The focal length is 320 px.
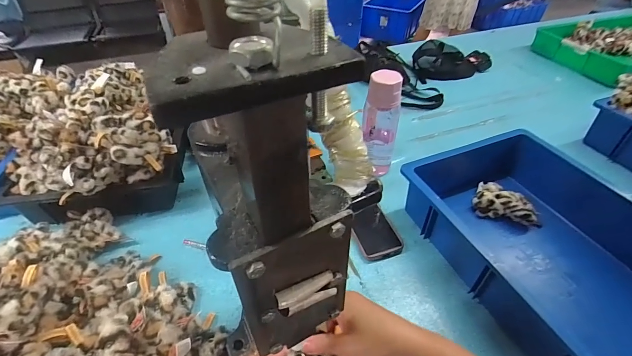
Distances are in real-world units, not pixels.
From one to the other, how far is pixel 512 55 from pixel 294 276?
5.106ft

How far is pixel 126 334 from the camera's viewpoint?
0.388m

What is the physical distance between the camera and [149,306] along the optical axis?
43.3 cm

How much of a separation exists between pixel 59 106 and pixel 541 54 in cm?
169.0

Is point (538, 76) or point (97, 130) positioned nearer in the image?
point (97, 130)

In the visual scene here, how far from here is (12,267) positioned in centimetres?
45.4

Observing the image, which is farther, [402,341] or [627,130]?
[627,130]

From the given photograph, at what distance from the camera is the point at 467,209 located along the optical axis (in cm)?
65.9

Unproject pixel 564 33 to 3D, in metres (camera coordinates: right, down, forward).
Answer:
(1.106, -0.640, 1.409)

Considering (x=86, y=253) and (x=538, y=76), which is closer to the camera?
(x=86, y=253)

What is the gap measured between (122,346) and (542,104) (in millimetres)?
1275

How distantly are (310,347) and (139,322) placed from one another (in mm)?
238

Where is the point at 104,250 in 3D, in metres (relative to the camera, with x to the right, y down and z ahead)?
(-0.391, 0.134, 0.585)

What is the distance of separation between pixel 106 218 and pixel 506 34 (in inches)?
70.60

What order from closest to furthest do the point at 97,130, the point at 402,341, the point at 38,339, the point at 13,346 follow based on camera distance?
the point at 402,341 < the point at 13,346 < the point at 38,339 < the point at 97,130

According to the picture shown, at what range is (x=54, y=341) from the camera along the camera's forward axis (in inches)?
15.53

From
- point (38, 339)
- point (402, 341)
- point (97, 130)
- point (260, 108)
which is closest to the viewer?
point (260, 108)

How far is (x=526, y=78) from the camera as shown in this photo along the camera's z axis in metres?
1.178

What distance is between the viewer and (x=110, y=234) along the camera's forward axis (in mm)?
610

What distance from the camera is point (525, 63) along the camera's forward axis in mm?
1296

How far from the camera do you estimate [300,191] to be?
170 mm

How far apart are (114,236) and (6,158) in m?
0.271

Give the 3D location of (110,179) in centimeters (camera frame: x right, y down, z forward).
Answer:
(-39.0, 0.2, 60.1)
